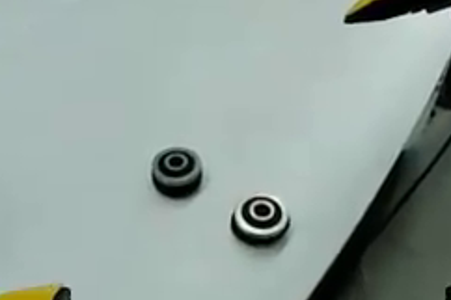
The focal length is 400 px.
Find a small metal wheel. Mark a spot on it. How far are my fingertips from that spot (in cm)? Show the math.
Where the fingertips would meet: at (285, 297), depth ≈ 11.6 cm
Small metal wheel: at (176, 168), depth ≈ 31.4 cm
Forward = object depth − fingertip depth = 31.4 − 11.6 = 19.8 cm
Right of the fingertips ≈ -8.4 cm
Down from the fingertips ≈ -1.2 cm
Distance = √(forward² + right² + down²) = √(19.8² + (-8.4)² + (-1.2)²) = 21.5 cm
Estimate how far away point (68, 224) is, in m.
0.279
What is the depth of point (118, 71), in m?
0.452
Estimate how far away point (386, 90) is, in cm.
47.0
